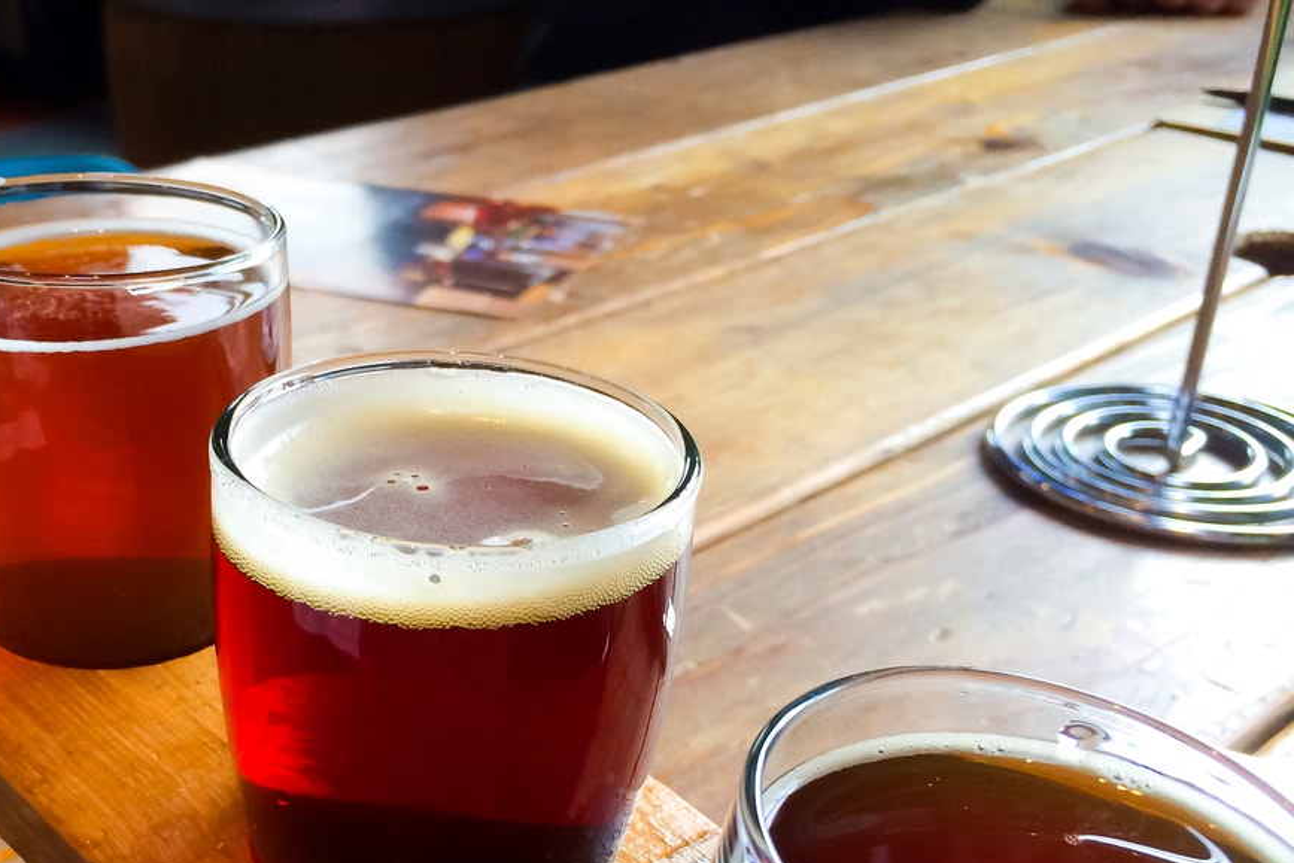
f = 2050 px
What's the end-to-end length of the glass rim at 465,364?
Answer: 67 millimetres
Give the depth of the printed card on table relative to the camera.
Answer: 556 millimetres
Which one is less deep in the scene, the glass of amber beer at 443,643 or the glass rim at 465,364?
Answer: The glass of amber beer
